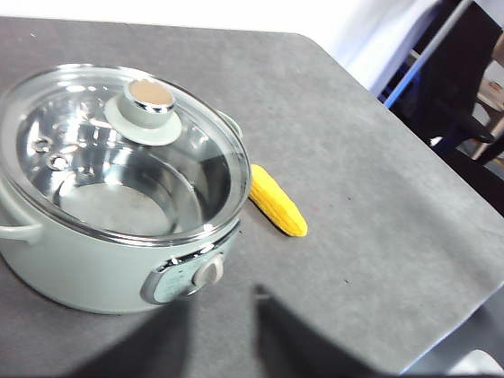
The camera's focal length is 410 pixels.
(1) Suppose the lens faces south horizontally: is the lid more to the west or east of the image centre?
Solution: East.
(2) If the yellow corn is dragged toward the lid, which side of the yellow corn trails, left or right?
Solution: Right.
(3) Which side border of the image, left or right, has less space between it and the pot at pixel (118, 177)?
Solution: Left.
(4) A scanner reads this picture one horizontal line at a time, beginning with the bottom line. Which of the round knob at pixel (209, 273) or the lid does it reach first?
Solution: The round knob.
